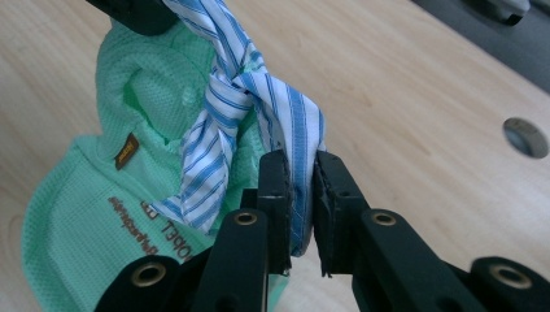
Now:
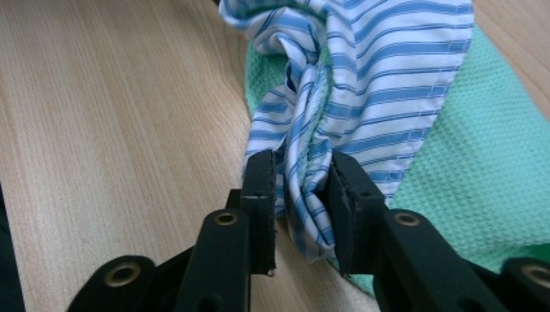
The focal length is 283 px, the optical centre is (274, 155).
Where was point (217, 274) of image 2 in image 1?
on the gripper
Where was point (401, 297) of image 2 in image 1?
on the gripper
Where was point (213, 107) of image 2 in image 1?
out of view
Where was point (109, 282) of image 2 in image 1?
on the gripper
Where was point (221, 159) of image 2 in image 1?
out of view
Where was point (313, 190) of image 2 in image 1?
moved
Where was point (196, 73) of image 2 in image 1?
out of view
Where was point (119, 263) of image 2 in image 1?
on the gripper
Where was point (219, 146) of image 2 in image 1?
out of view
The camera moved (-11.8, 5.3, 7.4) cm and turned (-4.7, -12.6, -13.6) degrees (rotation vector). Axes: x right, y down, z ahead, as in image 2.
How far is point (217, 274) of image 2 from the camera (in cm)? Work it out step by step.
Same point in image 1: it moves with the camera, so can't triangulate
Depth ≈ 5.2 cm
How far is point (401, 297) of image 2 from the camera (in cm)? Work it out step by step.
Same point in image 1: it moves with the camera, so can't triangulate
Depth ≈ 6.0 cm
